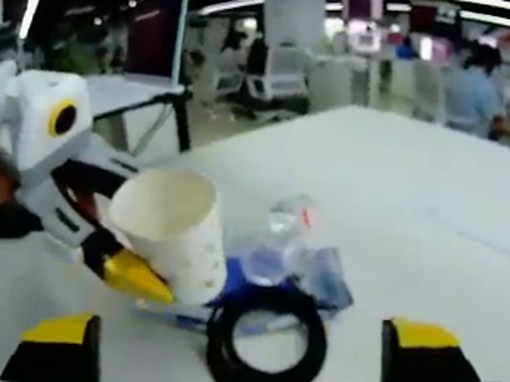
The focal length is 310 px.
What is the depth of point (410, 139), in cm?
73.7
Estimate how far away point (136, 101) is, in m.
0.592
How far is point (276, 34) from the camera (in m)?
5.207
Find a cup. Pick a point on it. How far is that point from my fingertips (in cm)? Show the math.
Where the fingertips would meet: at (261, 310), depth ~ 12.8 cm
Cup: at (164, 208), depth ~ 20.6 cm
Forward = object depth - fingertip depth = 20.6 - 12.8 = 7.8 cm
Right of the fingertips ~ -5.9 cm
Down from the fingertips ~ -3.8 cm
Total distance = sqrt(forward**2 + right**2 + down**2) = sqrt(7.8**2 + (-5.9)**2 + (-3.8)**2) = 10.5 cm
